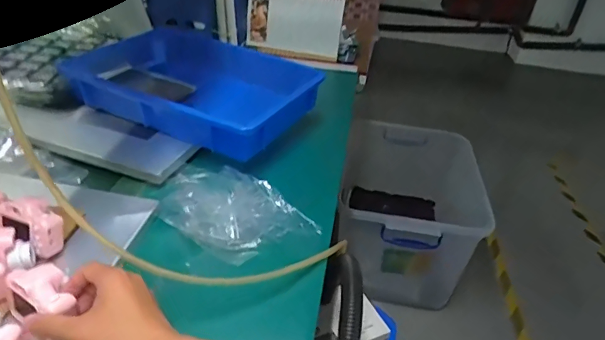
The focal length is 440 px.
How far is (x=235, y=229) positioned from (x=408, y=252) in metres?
0.88

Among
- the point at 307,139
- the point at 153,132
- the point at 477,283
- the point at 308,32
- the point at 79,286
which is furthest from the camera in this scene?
the point at 477,283

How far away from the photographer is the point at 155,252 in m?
0.59

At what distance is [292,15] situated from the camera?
121.5 cm

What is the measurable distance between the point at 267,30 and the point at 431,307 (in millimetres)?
1113

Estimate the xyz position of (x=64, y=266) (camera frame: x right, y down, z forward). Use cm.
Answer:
(-28.9, 11.7, 53.4)

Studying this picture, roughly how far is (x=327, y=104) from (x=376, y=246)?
528mm

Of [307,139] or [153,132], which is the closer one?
[153,132]

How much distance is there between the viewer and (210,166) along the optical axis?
777mm

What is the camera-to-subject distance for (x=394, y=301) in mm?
1580

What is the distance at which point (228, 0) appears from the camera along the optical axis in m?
0.99

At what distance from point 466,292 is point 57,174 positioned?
4.576ft

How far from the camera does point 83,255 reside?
0.54 metres

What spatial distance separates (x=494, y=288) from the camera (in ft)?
5.38

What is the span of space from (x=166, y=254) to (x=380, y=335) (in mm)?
415

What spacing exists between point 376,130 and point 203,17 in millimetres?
874

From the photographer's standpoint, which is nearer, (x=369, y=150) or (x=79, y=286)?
(x=79, y=286)

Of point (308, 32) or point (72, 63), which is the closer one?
point (72, 63)

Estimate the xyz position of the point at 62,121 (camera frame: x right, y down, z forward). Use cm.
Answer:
(-43.4, -8.8, 79.7)

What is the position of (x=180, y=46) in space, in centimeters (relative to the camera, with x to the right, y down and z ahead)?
(-28.2, -28.4, 101.1)

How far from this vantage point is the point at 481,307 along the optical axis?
1617 millimetres

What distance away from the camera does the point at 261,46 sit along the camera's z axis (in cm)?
128.0

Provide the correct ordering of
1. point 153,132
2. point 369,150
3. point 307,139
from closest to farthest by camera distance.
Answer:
point 153,132 < point 307,139 < point 369,150
